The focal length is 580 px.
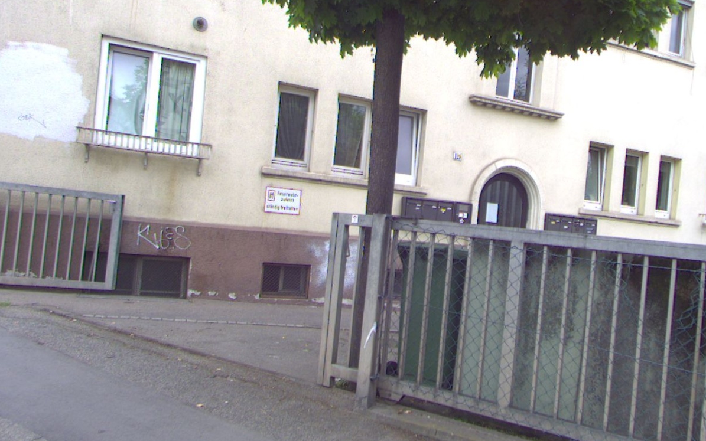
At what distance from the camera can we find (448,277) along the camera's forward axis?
3909mm

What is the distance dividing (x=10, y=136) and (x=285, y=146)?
3.19 metres

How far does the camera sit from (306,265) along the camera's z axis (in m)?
8.18

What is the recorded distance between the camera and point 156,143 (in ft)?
25.7

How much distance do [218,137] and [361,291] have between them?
442cm

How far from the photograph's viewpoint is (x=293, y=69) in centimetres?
814

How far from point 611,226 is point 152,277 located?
24.8 ft

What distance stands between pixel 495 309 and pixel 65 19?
20.7ft

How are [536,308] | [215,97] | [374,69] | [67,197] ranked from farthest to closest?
[215,97], [67,197], [374,69], [536,308]

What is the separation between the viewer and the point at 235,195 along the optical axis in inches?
313

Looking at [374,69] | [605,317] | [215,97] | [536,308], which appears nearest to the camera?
[605,317]

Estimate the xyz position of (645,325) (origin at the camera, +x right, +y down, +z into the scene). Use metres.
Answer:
(1.56, 0.54, 2.96)

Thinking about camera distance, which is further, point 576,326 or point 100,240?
point 100,240

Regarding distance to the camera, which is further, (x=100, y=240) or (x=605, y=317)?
(x=100, y=240)

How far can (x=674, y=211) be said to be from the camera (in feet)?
34.9

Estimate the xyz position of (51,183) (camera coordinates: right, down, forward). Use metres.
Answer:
(-3.51, -0.42, 7.28)

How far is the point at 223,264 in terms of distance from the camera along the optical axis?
309 inches

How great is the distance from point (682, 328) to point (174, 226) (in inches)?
243

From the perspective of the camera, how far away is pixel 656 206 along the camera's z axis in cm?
1038

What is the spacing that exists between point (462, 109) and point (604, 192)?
328cm

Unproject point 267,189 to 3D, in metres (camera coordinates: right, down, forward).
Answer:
(-1.14, -0.41, 8.09)

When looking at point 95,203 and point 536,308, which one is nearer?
point 536,308

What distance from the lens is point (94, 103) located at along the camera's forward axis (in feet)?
24.3
